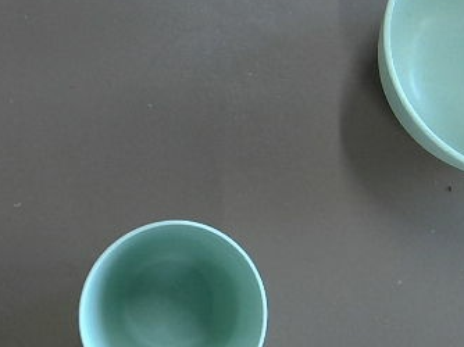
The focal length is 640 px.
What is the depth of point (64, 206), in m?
0.352
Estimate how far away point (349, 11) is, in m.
0.364
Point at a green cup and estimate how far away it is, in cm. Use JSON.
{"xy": [172, 304], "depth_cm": 34.1}
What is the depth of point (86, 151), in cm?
35.6
